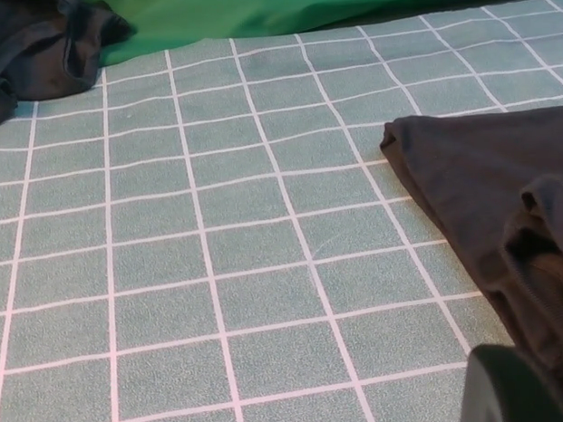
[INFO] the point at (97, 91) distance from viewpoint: 554 millimetres
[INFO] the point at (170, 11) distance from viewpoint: 612 millimetres
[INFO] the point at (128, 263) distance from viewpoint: 396 millimetres
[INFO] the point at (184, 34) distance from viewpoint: 606 millimetres
